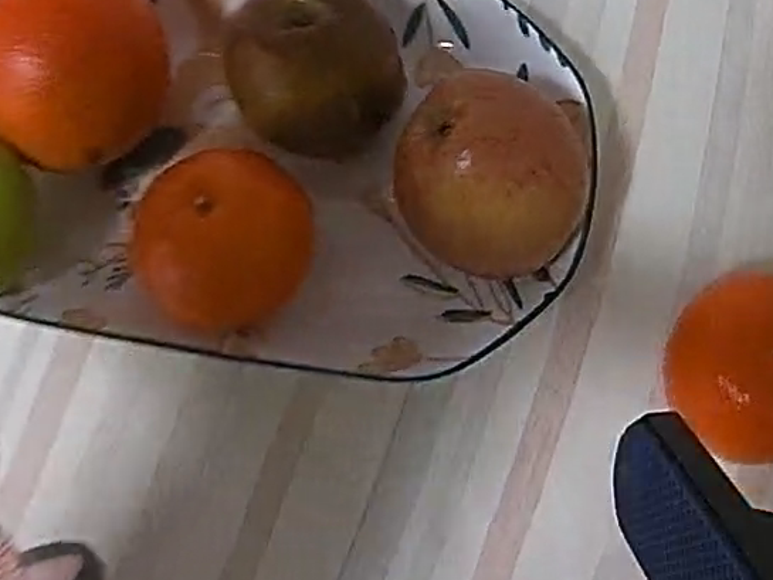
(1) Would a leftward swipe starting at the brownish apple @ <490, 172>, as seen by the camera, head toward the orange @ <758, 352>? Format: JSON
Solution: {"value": "no"}
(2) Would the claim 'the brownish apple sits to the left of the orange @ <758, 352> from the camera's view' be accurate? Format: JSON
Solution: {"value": "yes"}
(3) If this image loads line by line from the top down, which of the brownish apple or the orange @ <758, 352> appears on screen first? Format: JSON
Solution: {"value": "the brownish apple"}
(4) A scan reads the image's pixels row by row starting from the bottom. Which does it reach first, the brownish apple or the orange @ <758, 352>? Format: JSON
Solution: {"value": "the orange"}
